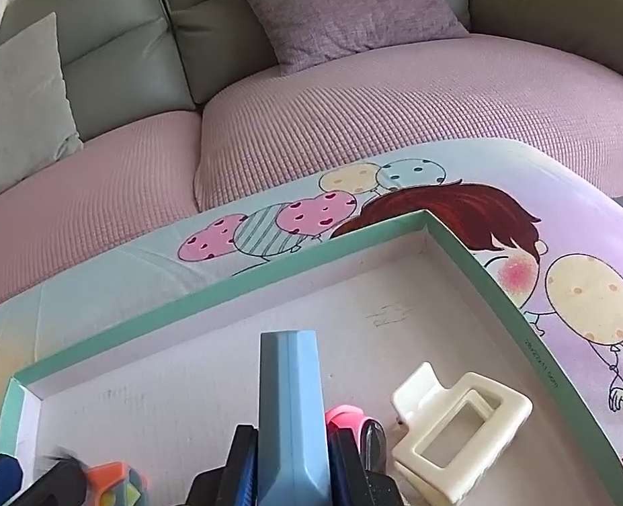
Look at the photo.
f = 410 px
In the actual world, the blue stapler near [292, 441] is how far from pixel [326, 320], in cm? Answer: 13.5
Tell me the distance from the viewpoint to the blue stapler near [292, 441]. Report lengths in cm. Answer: 9.6
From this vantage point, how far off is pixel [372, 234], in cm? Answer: 23.9
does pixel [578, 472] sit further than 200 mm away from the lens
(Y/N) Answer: N.
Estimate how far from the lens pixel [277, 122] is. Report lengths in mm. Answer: 514
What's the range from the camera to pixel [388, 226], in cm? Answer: 23.8
